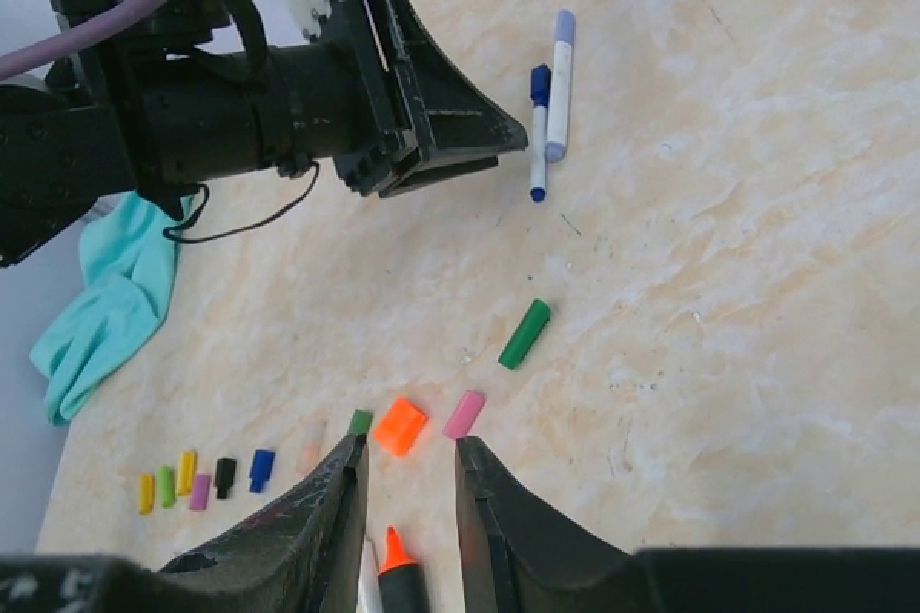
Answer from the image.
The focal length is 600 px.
Query: how far the small blue cap at (539,76) from gripper fingers
Answer in centimeters. Round it.
Result: 35 centimeters.
Query: Estimate the distance from the camera to the white pen at (559,100). Answer in centimeters. Round it.
Result: 39 centimeters.
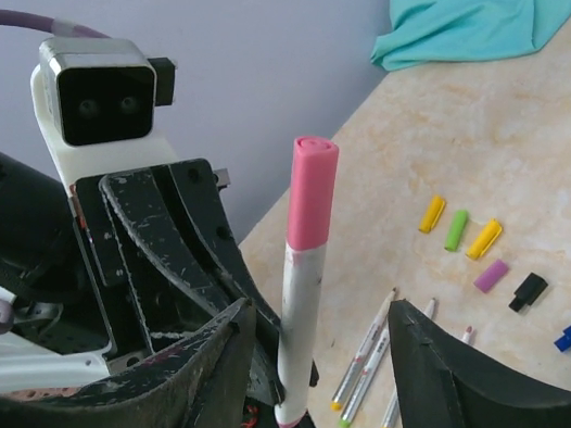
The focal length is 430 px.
Query: how far the white pen barrel at (304,265) from gripper fingers
Answer in centimeters. Round it.
Result: 3 centimeters.
Query: Estimate the distance from the camera to the pink cap at (316,155). Answer in centimeters. Round it.
Result: 11 centimeters.
